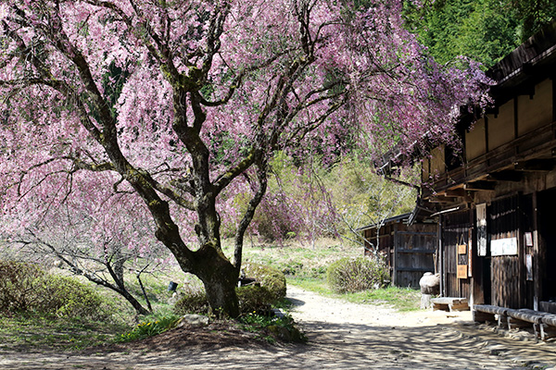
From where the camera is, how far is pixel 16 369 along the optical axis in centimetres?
638

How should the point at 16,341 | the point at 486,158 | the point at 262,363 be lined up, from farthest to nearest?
the point at 486,158
the point at 16,341
the point at 262,363

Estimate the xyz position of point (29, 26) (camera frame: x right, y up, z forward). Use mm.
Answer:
(-3921, 2504, 8172)

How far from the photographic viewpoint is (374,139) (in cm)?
977

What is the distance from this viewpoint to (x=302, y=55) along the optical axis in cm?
1008

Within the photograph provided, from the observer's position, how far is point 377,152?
9633mm

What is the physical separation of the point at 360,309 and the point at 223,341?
8939mm

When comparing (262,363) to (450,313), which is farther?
(450,313)

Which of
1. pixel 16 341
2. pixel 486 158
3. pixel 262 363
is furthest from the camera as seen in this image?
pixel 486 158

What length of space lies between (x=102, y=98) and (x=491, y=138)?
27.1 feet

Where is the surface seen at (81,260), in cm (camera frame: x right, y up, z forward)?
(-525, -201, 1383)

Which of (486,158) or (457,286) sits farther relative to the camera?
(457,286)

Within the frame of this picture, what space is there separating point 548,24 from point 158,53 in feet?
21.8

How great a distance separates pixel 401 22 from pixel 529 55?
2171 mm

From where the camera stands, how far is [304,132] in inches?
401

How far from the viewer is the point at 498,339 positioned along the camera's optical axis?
9.59 m

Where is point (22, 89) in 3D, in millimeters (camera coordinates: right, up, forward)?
(-3992, 1500, 8109)

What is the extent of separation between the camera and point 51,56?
8.93 m

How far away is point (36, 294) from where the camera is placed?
12.5 m

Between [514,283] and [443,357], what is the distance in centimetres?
324

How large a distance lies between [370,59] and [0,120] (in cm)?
638

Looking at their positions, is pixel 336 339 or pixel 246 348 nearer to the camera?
pixel 246 348

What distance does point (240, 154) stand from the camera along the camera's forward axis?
11297 millimetres
